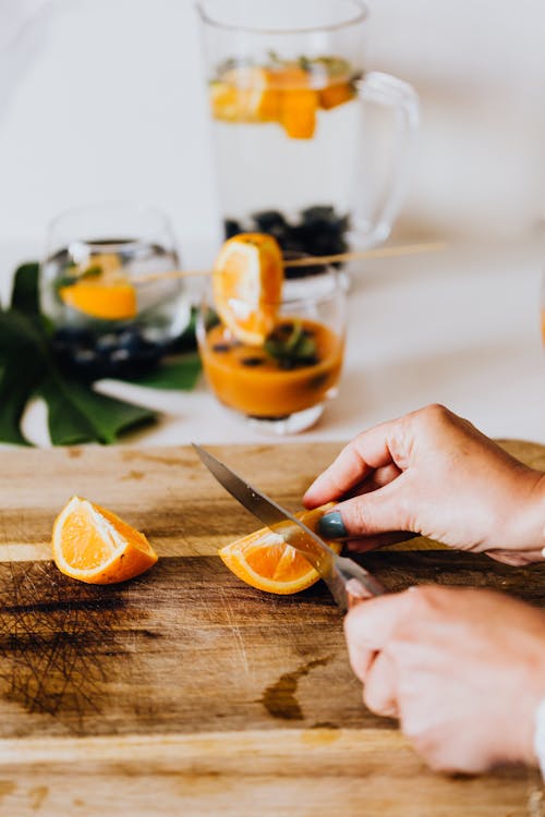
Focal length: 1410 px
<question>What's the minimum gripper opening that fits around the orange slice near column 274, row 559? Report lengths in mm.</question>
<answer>35 millimeters</answer>
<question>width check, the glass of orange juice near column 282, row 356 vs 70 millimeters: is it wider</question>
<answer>Yes</answer>
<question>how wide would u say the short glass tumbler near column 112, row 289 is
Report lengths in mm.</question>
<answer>90 millimeters</answer>
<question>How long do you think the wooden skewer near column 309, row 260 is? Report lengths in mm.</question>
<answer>188 millimeters</answer>
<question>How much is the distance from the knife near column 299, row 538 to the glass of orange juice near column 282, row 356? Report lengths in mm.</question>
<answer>162 millimeters</answer>
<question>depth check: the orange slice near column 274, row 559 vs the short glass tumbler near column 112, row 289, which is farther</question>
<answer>The short glass tumbler</answer>
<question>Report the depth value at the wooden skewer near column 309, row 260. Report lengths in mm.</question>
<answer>851 millimeters</answer>
